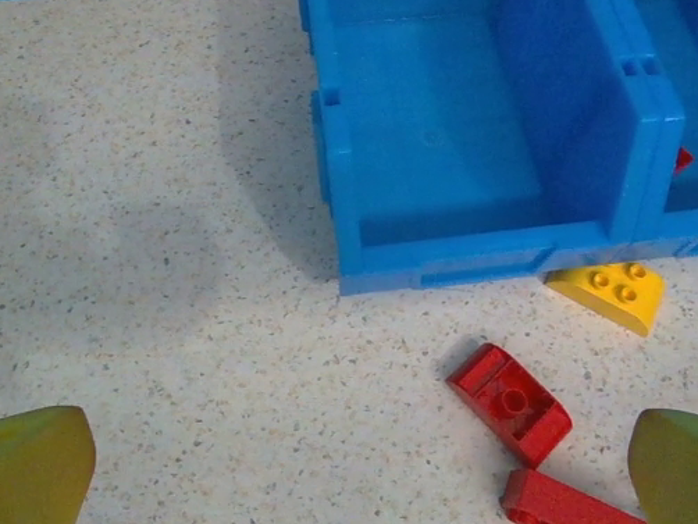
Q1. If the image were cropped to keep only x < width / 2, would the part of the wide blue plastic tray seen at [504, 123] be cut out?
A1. yes

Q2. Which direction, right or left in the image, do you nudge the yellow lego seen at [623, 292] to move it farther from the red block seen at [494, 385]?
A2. right

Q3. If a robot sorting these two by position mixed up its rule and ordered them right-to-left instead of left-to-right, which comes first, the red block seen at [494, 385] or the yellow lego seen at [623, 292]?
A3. the yellow lego

